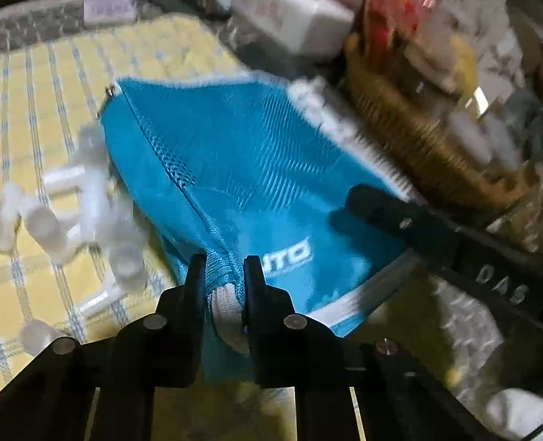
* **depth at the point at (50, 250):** 14.0 cm
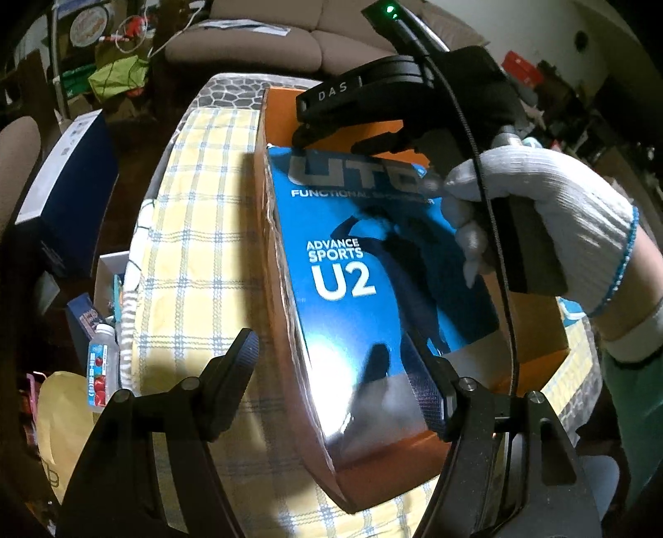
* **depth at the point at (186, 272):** 17.7 cm
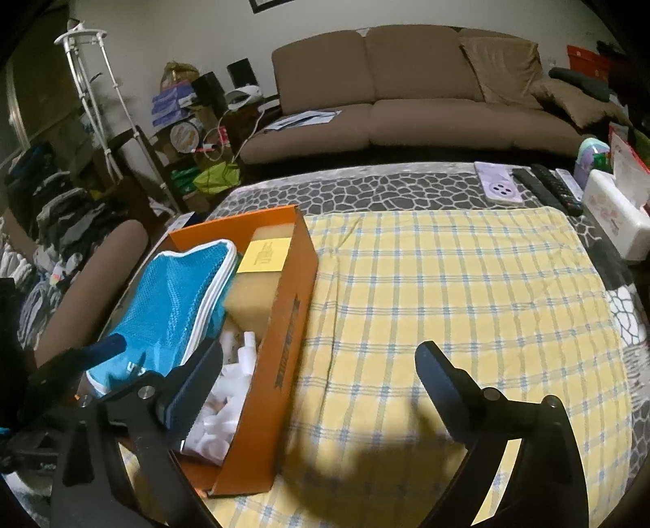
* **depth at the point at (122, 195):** 69.4 cm
